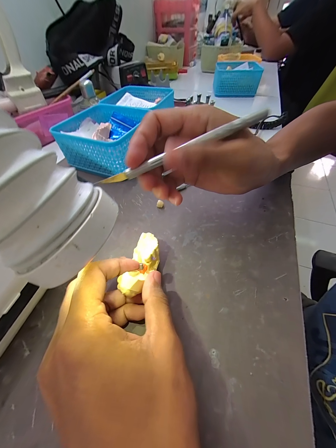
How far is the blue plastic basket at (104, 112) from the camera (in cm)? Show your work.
Endpoints: (64, 156), (174, 96)
Real size ~ 25.2 cm
Apparent size = sqrt((174 - 64)**2 + (156 - 96)**2) = 125 px
Focal length ~ 170 px
Distance from the camera = focal length * real size / apparent size = 170 * 25.2 / 125 = 34.3 cm
